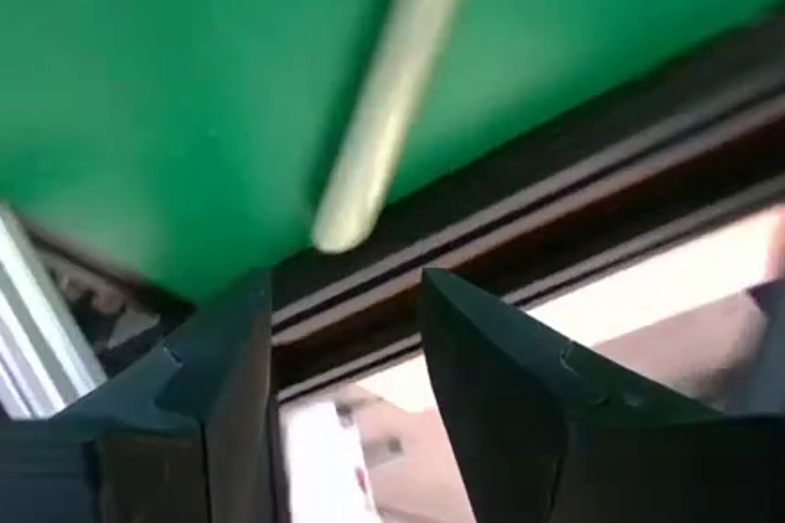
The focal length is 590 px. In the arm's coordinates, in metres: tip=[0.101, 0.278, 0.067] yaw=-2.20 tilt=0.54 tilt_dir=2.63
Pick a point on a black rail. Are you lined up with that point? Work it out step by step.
Black rail: at (577, 187)
Going straight down, the gripper lands at: (334, 72)
Gap right in the image ≈ 0.075 m
Gap up in the image ≈ -0.039 m
Image right, in the arm's axes = (cos(yaw), sin(yaw)) = (cos(-2.20), sin(-2.20)) = (-0.589, -0.808)
Image up, in the arm's axes = (-sin(yaw), cos(yaw)) = (0.808, -0.589)
Move = gap right × image right + gap up × image up = 0.075 × (-0.589, -0.808) + (-0.039) × (0.808, -0.589) = (-0.076, -0.038) m
New position = tip + move = (0.101, 0.278) + (-0.076, -0.038) = (0.025, 0.240) m
Length of the move = √((-0.076)² + (-0.038)²) = 0.085 m
Lined up (within 0.02 m)? 0.085 ≥ 0.02, so no
